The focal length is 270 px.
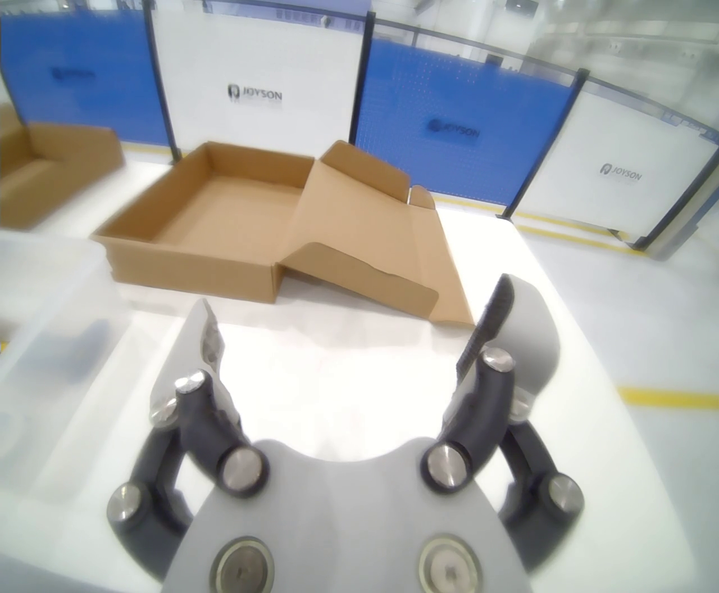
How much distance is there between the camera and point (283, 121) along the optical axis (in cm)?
208.9

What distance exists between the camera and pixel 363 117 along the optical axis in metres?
2.01

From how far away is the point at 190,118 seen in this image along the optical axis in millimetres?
2121

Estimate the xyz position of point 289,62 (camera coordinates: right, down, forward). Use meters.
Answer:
(-0.420, -1.582, 1.825)

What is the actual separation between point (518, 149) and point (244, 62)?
2187 millimetres

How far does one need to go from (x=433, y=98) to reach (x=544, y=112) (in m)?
0.85

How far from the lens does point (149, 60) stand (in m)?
1.85

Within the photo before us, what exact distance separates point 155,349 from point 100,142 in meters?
0.49

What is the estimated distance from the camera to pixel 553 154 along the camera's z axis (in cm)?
212.3

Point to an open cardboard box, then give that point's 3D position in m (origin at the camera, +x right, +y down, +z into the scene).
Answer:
(224,219), at (-0.208, -0.114, 0.449)

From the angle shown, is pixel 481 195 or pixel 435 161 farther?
pixel 481 195

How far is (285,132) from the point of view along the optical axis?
2.15 metres

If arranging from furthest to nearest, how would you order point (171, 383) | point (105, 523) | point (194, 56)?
point (194, 56) → point (105, 523) → point (171, 383)

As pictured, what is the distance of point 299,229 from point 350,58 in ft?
6.82

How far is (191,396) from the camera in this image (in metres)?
0.07

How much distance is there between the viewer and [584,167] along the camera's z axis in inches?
85.14

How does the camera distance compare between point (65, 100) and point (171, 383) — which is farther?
point (65, 100)

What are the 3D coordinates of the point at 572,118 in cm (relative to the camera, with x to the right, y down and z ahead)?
(171.1, -130.4, 192.6)
